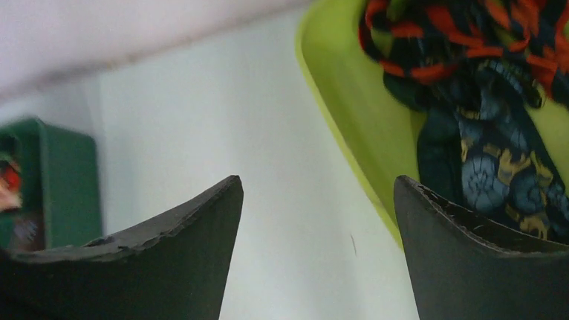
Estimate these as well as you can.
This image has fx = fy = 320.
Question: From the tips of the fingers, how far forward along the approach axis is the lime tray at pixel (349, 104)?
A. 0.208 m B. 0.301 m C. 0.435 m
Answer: A

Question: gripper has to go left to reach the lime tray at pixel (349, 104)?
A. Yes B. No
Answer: B

